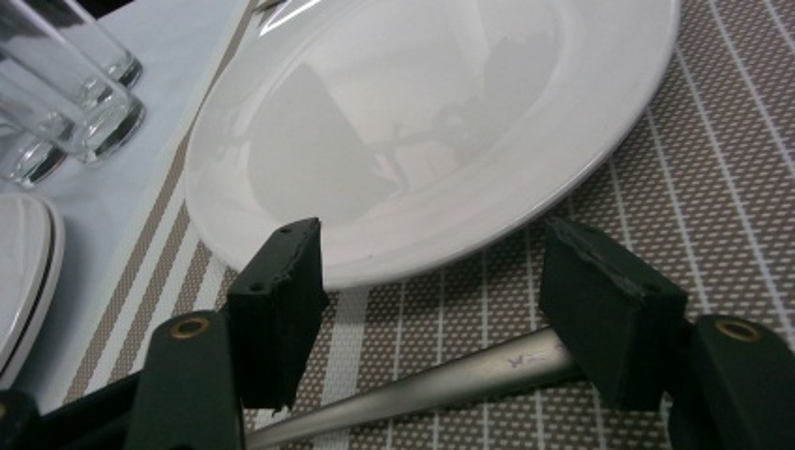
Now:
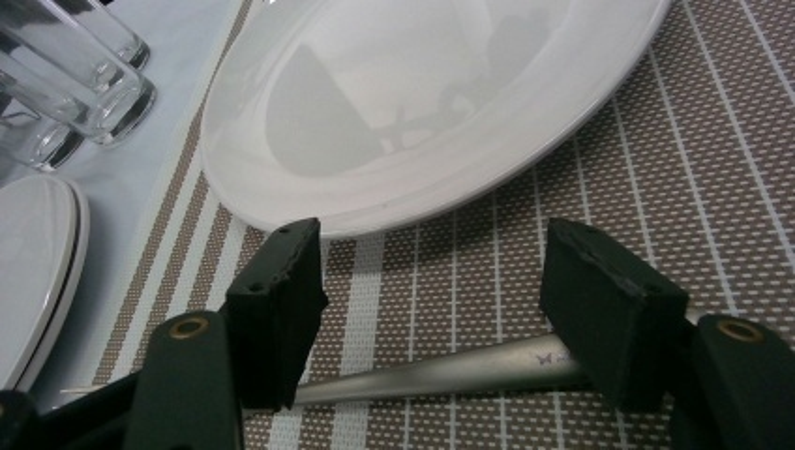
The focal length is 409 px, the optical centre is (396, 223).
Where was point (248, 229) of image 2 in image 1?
[227, 268]
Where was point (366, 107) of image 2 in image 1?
[357, 145]
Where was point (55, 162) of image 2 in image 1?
[35, 178]
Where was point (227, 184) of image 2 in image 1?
[209, 218]
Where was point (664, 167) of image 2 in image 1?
[660, 233]
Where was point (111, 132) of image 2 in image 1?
[95, 150]
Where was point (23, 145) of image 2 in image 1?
[4, 159]
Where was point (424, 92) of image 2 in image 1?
[417, 134]
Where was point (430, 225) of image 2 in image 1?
[417, 283]
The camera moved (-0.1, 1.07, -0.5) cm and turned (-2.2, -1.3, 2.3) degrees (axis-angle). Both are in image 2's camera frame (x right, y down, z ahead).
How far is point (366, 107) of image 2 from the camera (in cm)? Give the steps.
In image 1: (357, 145)
Lens distortion: small
Corrected for the turn = (357, 145) rotated by (2.2, 1.3, -2.3) degrees = (363, 130)
Parallax in y = 130 − 107 = 23 px
Pixels from centre = 130 − 223 = -93 px
Depth = (focal length × move down − pixels from centre × move ahead) / parallax = (409 × 1.07 − (-93) × (-0.5)) / 23 = (437.63 − 46.5) / 23 = 391.13 / 23 = 17.0 cm
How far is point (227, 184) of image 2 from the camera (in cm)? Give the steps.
In image 1: (209, 218)
Lens distortion: small
Corrected for the turn = (209, 218) rotated by (2.2, 1.3, -2.3) degrees = (220, 210)
Parallax in y = 210 − 184 = 26 px
Pixels from centre = 210 − 223 = -13 px
Depth = (focal length × move down − pixels from centre × move ahead) / parallax = (409 × 1.07 − (-13) × (-0.5)) / 26 = (437.63 − 6.5) / 26 = 431.13 / 26 = 16.6 cm
